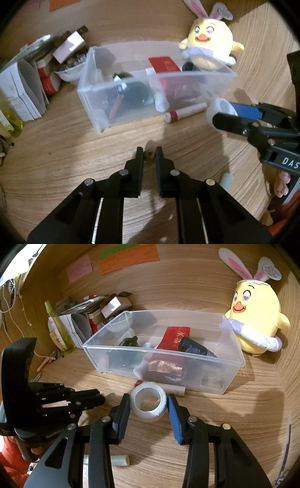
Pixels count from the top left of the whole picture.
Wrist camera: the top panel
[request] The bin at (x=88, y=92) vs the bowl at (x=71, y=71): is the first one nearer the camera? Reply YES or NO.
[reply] YES
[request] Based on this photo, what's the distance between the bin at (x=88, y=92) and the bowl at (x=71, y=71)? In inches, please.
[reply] About 6 in apart.
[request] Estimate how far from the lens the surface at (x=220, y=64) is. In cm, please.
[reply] Its depth is about 19 cm.
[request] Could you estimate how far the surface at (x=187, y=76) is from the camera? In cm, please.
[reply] Somewhere near 13 cm.
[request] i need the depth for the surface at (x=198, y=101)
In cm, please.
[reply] Roughly 19 cm.
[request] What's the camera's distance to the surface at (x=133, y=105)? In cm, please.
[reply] Depth: 15 cm.
